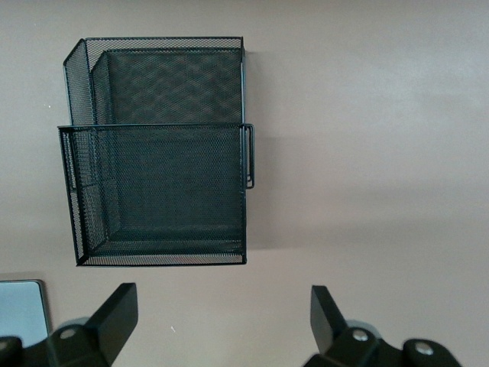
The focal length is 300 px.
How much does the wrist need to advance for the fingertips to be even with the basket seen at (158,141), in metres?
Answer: 0.387 m.
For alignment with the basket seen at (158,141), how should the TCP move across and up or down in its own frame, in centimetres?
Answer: Left 14.5 cm and up 9.5 cm.
